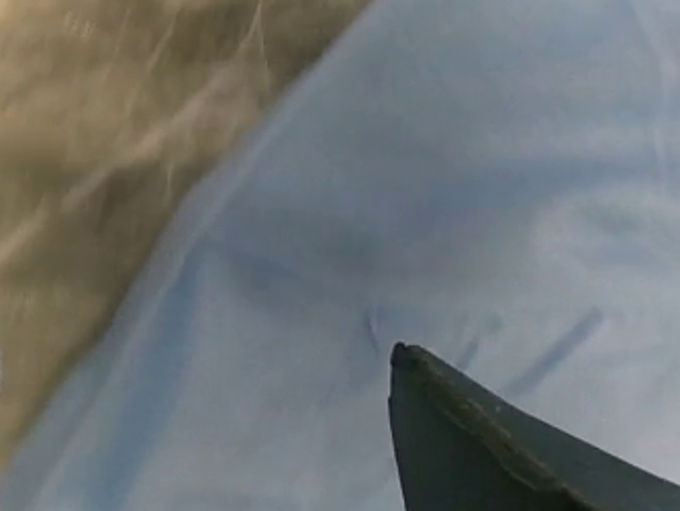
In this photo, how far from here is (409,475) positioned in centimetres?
14.0

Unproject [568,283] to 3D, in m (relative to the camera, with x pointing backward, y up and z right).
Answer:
(-0.242, -0.008, 0.065)

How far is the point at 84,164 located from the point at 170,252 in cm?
3.2

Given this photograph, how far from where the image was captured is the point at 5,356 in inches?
7.82

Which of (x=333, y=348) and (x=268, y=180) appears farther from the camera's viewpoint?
(x=333, y=348)

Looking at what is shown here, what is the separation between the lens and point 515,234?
0.23 meters

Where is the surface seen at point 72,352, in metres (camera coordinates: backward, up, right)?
(-0.204, -0.026, -0.071)

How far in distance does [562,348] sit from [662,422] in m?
0.05

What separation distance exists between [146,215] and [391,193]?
0.07 m

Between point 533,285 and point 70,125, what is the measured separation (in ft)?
0.45

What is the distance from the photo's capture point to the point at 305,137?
0.20 meters

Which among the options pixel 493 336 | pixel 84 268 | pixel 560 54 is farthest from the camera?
pixel 493 336

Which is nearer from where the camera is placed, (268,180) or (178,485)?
(268,180)

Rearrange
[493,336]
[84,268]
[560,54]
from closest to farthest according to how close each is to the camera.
1. [84,268]
2. [560,54]
3. [493,336]

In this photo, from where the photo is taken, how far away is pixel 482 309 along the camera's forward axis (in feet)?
0.78

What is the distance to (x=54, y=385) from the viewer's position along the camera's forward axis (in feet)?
0.67

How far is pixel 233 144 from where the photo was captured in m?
0.20

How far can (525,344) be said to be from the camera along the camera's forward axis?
9.61 inches

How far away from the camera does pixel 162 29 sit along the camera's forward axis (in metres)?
0.19

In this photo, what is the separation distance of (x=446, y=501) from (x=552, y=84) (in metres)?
0.14

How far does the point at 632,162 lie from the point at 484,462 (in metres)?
0.16

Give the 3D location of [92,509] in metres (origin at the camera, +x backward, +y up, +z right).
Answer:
(-0.220, -0.073, -0.070)

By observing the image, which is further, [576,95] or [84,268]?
[576,95]
